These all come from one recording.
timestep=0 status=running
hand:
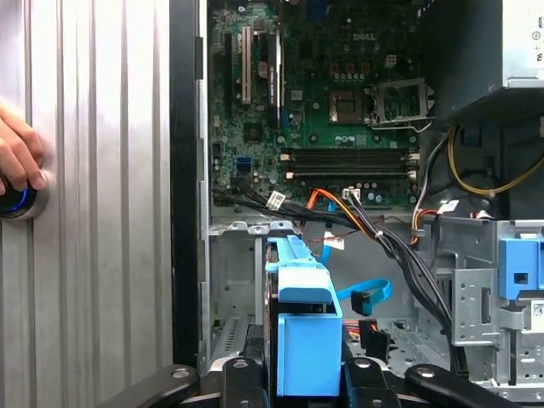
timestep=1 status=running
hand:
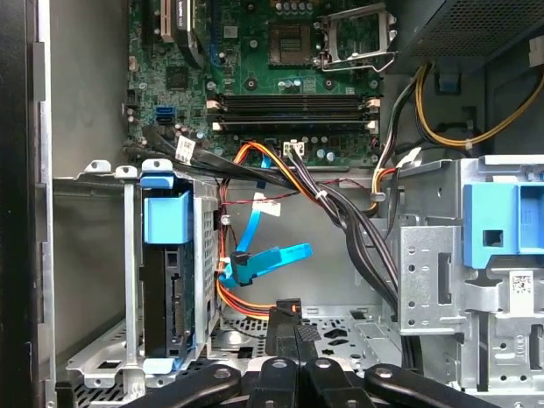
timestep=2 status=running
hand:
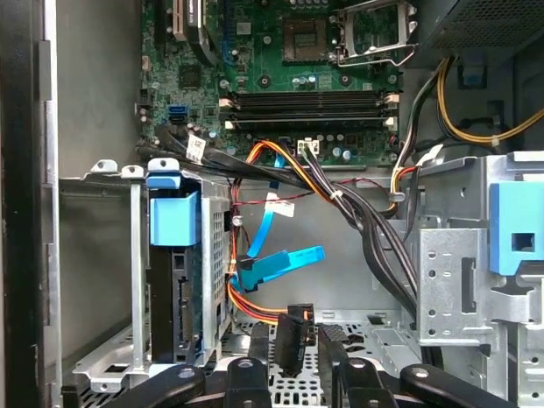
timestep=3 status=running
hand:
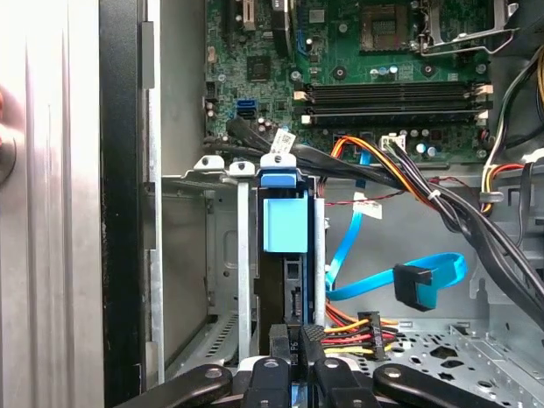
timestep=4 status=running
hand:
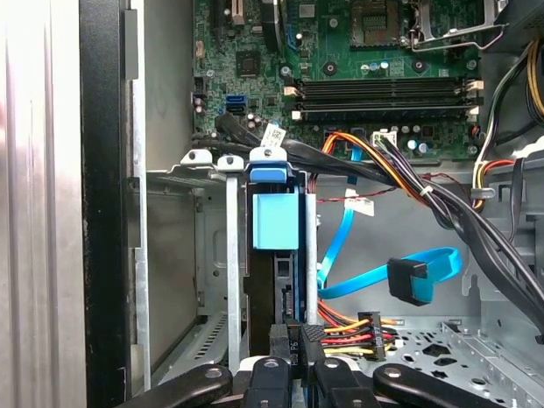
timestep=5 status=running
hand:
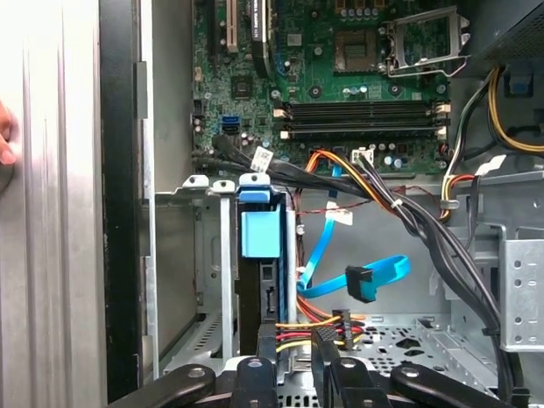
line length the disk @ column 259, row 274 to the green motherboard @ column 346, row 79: 221 mm
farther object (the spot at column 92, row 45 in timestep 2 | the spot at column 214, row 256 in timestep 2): the spot at column 92, row 45 in timestep 2
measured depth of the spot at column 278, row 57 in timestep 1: 335 mm
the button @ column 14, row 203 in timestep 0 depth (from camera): 399 mm
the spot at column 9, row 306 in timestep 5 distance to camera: 379 mm
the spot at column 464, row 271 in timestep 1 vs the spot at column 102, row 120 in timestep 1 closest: the spot at column 464, row 271 in timestep 1
